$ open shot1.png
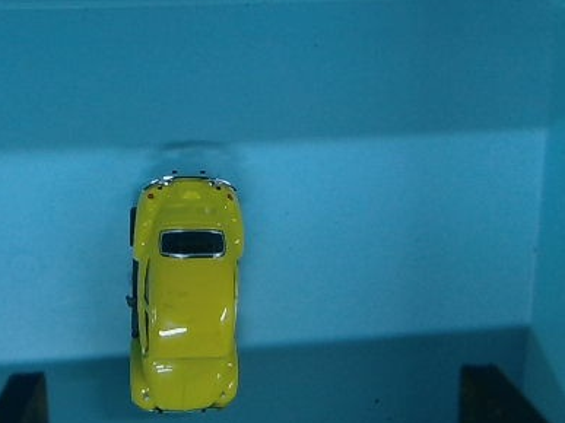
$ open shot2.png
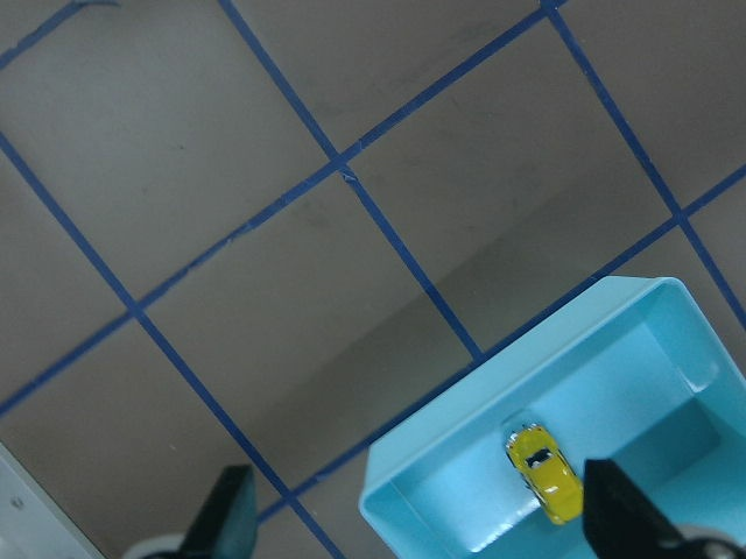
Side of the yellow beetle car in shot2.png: right.
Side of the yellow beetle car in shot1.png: left.
